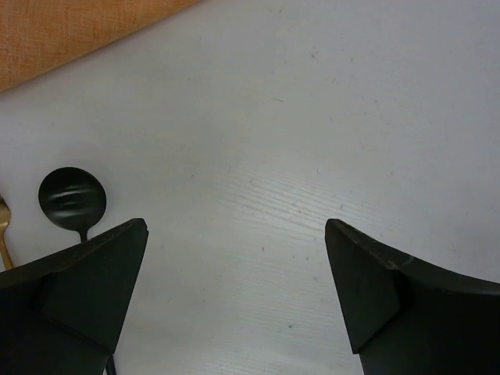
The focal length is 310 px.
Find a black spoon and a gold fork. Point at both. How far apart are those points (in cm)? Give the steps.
Black spoon: at (72, 198), depth ≈ 23.6 cm
Gold fork: at (1, 230), depth ≈ 24.2 cm
Offset in the image plane ≈ 6.6 cm
Depth offset = 24.2 - 23.6 = 0.6 cm
Distance = √(offset in the image plane² + depth offset²) = √(6.6² + 0.6²) = 6.6 cm
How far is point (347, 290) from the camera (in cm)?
11.8
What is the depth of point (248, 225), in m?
0.281
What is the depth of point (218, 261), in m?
0.271
